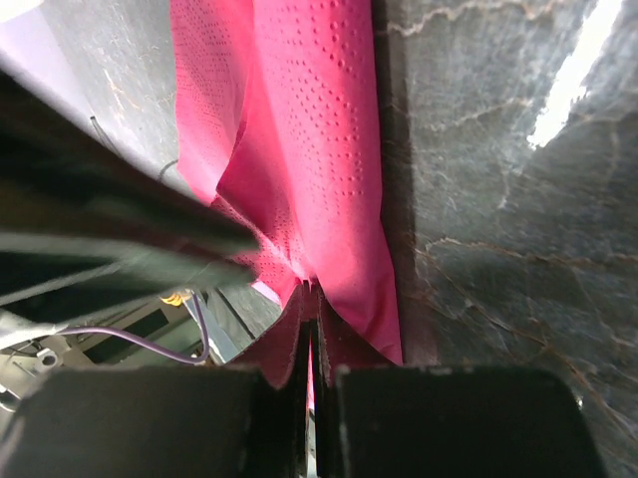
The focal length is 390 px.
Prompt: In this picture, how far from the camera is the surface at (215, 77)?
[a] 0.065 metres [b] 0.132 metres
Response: b

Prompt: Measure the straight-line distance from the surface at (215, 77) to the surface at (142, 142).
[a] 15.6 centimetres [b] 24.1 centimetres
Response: b

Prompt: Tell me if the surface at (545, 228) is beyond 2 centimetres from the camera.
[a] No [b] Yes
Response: b

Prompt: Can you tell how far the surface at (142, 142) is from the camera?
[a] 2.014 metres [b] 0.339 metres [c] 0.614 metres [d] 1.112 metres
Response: b

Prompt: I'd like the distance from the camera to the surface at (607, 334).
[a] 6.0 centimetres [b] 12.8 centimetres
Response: a

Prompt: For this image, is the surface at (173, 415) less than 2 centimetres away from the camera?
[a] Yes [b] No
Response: b

